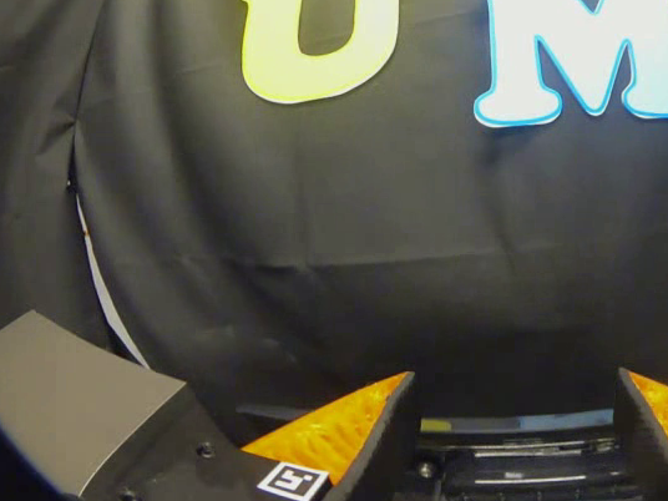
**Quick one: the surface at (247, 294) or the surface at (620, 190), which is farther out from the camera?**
surface at (247, 294)

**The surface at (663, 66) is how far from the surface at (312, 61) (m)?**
0.523

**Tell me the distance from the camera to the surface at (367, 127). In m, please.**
0.540

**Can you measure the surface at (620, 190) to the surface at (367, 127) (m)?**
0.365

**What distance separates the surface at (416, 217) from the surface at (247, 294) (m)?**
0.364

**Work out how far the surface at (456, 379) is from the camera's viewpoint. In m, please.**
0.597

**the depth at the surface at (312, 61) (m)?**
0.559

